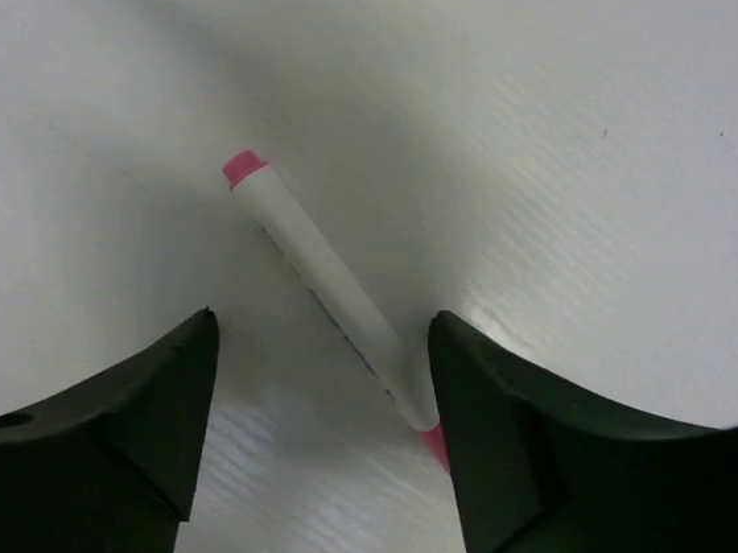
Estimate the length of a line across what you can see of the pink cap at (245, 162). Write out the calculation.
Real span ≈ 1.1 cm
Edge pixels: (226, 177), (257, 155)
Span in pixels = √((257 - 226)² + (177 - 155)²) = 38 px
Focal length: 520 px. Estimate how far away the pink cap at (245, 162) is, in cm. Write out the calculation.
Distance from the camera = focal length × real span / span in pixels = 520 × 1.1 / 38 = 15.1 cm
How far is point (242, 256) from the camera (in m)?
0.148
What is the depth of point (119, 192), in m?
0.146
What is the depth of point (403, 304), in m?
0.148
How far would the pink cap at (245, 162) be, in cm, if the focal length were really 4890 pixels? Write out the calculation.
Distance from the camera = focal length × real span / span in pixels = 4890 × 1.1 / 38 = 141.6 cm
